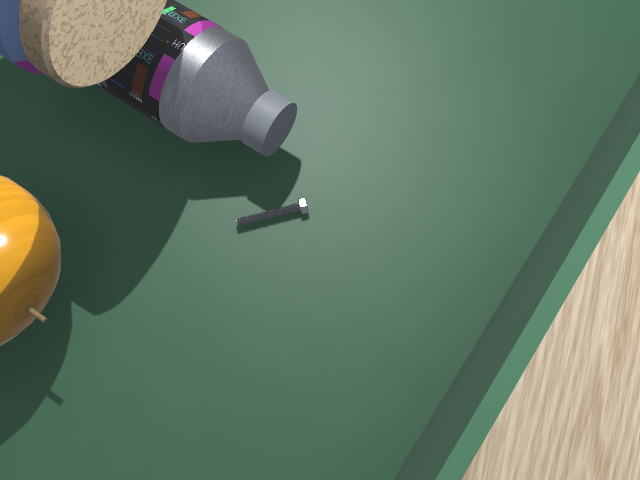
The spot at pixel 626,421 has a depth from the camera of 340 millimeters.
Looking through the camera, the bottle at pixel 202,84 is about 340 millimeters away.
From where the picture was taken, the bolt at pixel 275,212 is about 370 millimeters away.
